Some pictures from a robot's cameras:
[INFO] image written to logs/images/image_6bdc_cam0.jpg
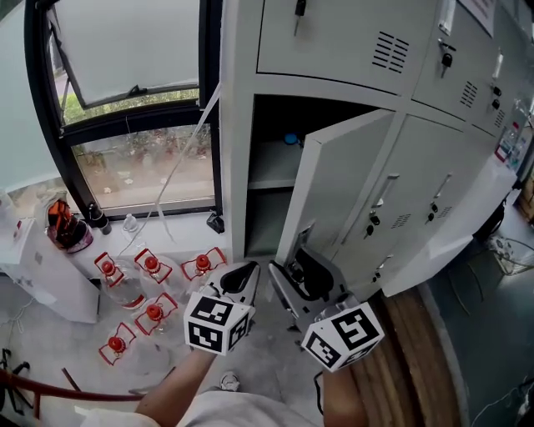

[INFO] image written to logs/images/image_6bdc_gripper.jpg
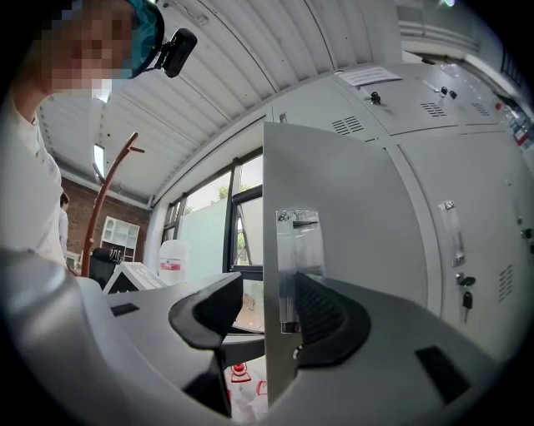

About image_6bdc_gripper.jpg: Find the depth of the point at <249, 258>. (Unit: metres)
1.27 metres
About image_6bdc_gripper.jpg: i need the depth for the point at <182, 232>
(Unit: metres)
2.14 metres
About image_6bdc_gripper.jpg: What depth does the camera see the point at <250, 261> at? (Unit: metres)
1.25 metres
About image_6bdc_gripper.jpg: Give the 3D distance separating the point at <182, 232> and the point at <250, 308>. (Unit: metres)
1.92 metres
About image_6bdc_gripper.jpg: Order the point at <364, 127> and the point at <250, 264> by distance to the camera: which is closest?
The point at <364, 127>
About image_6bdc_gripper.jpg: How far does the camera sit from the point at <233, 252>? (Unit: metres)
1.27 metres
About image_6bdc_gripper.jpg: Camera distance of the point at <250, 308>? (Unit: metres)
1.06 metres
